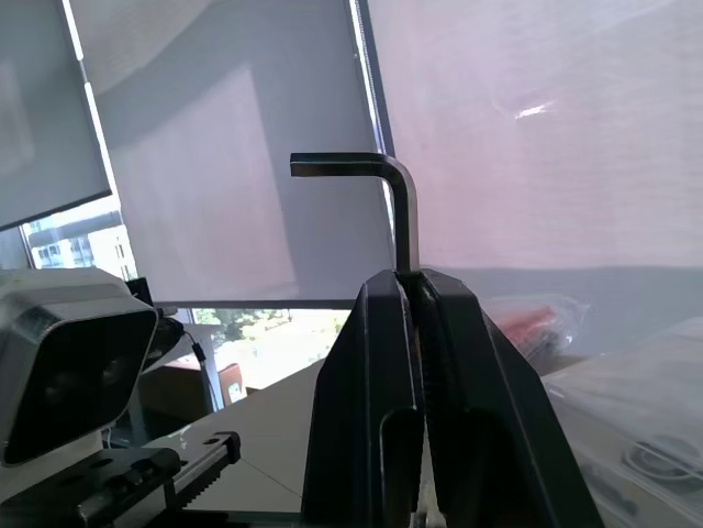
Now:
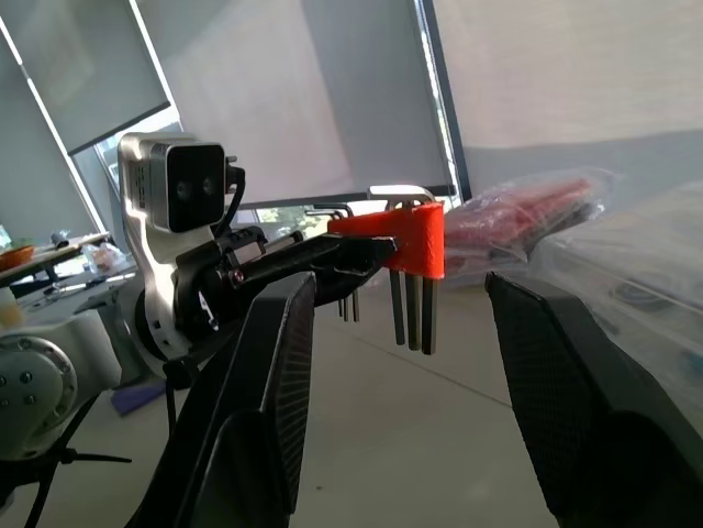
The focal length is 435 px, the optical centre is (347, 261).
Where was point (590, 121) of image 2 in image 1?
[545, 248]
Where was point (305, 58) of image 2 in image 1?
[260, 163]
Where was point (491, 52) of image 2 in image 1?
[447, 174]
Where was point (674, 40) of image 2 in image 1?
[620, 181]
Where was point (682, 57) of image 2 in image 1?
[628, 197]
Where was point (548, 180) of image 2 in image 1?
[512, 306]
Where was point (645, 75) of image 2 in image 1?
[596, 209]
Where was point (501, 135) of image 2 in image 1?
[456, 254]
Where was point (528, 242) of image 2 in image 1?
hidden
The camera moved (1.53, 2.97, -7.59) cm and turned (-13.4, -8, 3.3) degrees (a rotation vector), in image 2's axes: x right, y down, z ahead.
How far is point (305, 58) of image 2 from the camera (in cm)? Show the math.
In image 1: (260, 163)
Lens distortion: small
Corrected for the turn = (260, 163) rotated by (13.4, 8, -3.3) degrees = (309, 55)
Disparity in x = 309 − 305 = 4 px, too small to triangulate
Estimated depth ≈ 114.2 cm
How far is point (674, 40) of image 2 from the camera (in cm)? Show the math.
In image 1: (620, 181)
Lens distortion: small
Corrected for the turn = (620, 181) rotated by (13.4, 8, -3.3) degrees = (734, 31)
Disparity in x = 734 − 674 = 60 px
Pixels from centre = 734 − 347 = 387 px
Depth = (focal length × move right − pixels from centre × move ahead) ÷ disparity = (435 × 1.53 − 387 × (-7.59)) ÷ 60 = (665.55 − (-2937.33)) ÷ 60 = 3602.88 ÷ 60 = 60.0 cm
